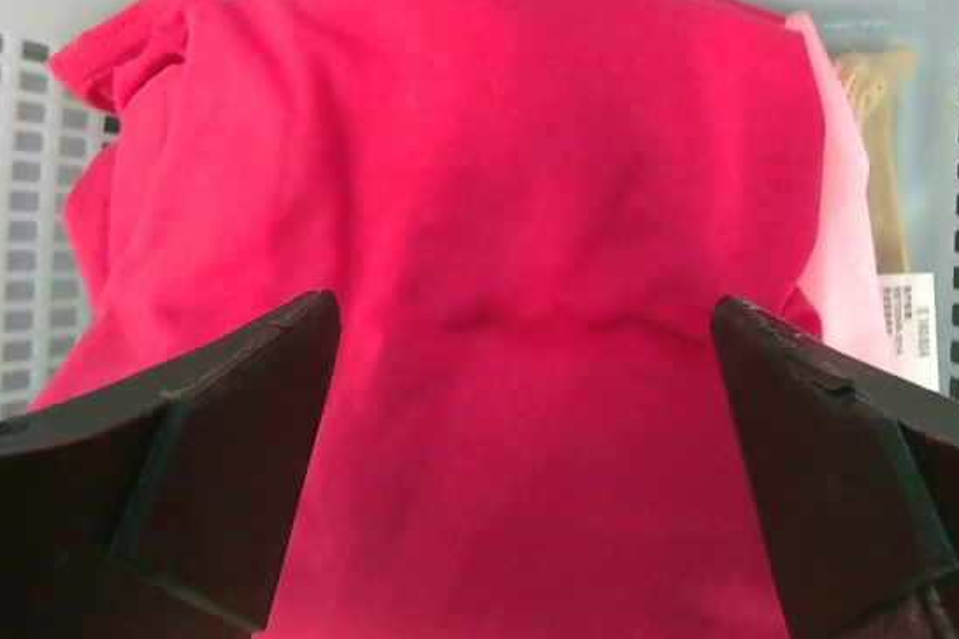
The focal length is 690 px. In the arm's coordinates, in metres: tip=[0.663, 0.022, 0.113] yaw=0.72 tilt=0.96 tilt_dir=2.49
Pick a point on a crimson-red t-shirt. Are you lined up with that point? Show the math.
Crimson-red t-shirt: at (497, 239)
Where the gripper would land if lowered vertically: (550, 311)
Gap right in the image ≈ -0.014 m
Gap up in the image ≈ 0.018 m
Image right, in the arm's axes = (cos(yaw), sin(yaw)) = (cos(0.72), sin(0.72)) = (0.752, 0.659)
Image up, in the arm's axes = (-sin(yaw), cos(yaw)) = (-0.659, 0.752)
Move = gap right × image right + gap up × image up = -0.014 × (0.752, 0.659) + 0.018 × (-0.659, 0.752) = (-0.022, 0.004) m
Goal = tip + move = (0.663, 0.022) + (-0.022, 0.004) = (0.641, 0.026) m
Length of the move = √((-0.022)² + 0.004²) = 0.022 m
Lined up (within 0.02 m)? 0.022 ≥ 0.02, so no
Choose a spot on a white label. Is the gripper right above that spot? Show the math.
White label: at (910, 323)
Where the gripper would land if lowered vertically: (550, 311)
Gap right in the image ≈ 0.087 m
Gap up in the image ≈ -0.003 m
Image right, in the arm's axes = (cos(yaw), sin(yaw)) = (cos(0.72), sin(0.72)) = (0.752, 0.659)
Image up, in the arm's axes = (-sin(yaw), cos(yaw)) = (-0.659, 0.752)
Move = gap right × image right + gap up × image up = 0.087 × (0.752, 0.659) + (-0.003) × (-0.659, 0.752) = (0.067, 0.055) m
Goal = tip + move = (0.663, 0.022) + (0.067, 0.055) = (0.730, 0.077) m
Length of the move = √(0.067² + 0.055²) = 0.087 m
Lined up (within 0.02 m)? 0.087 ≥ 0.02, so no
